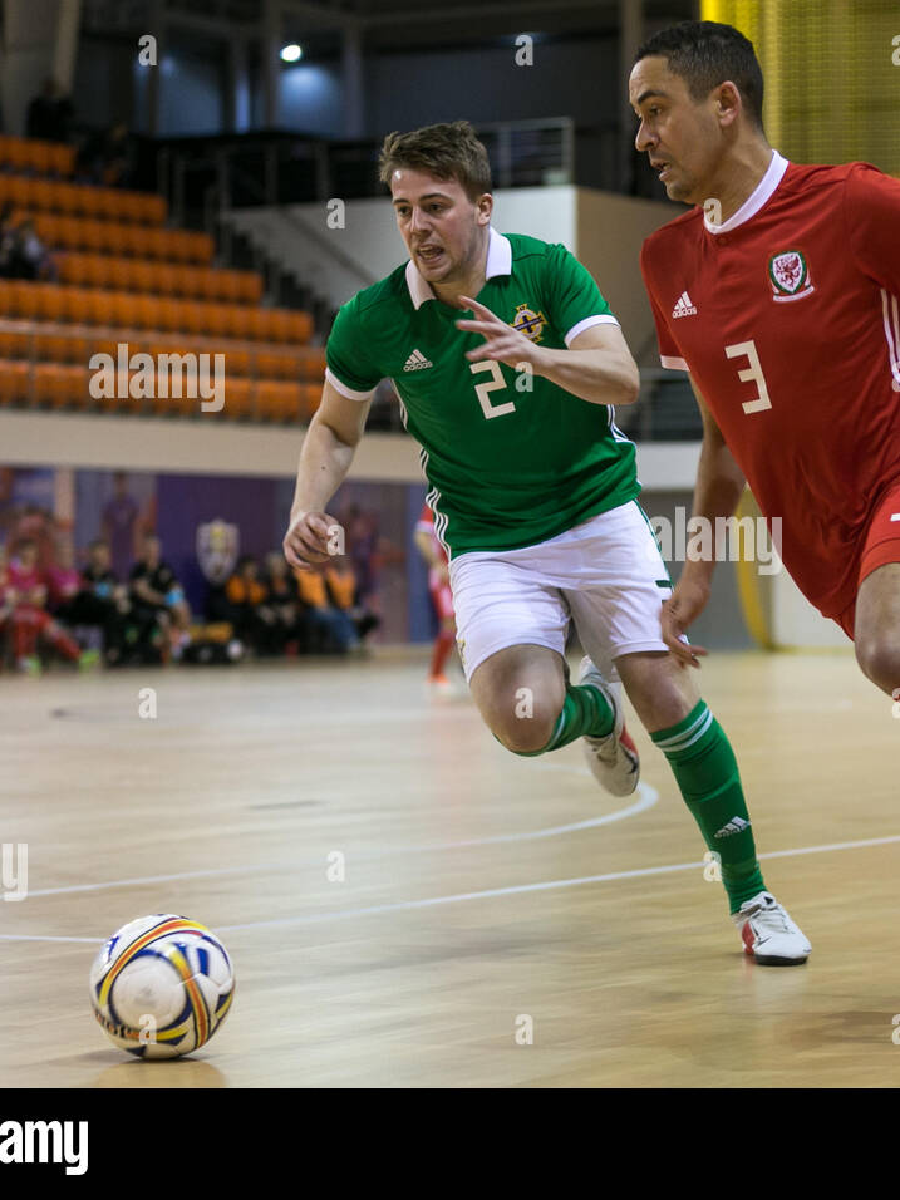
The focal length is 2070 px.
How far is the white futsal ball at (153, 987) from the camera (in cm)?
425.8
